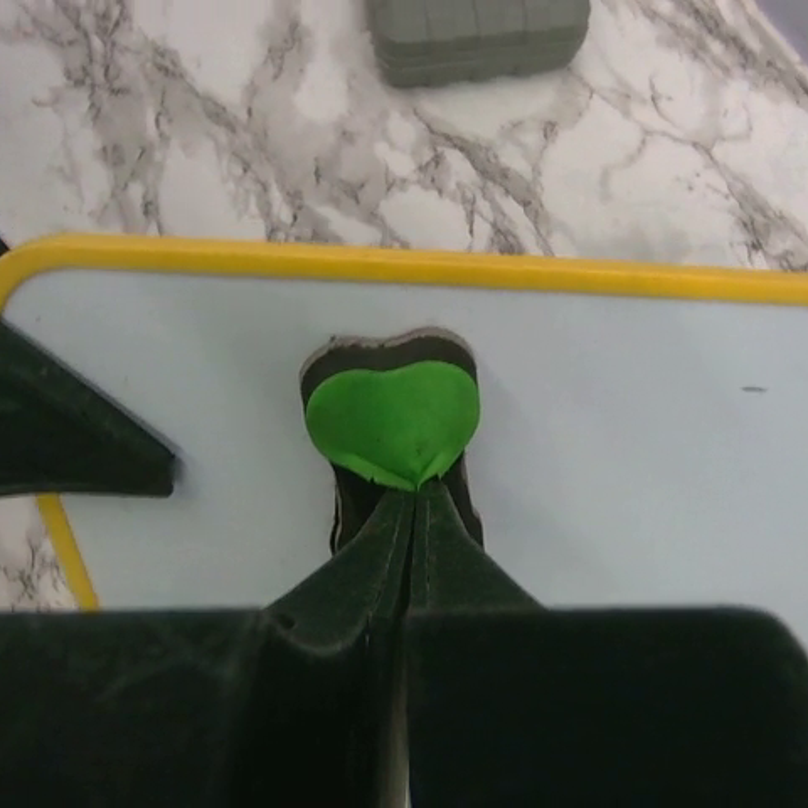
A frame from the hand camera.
Sideways distance, fingertips to the whiteboard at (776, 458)? No need to be exact. Say it as you would aloud.
Nine centimetres right
Along the gripper's pointing direction, would the whiteboard lie beyond a 3 centimetres advance? Return a boolean.
False
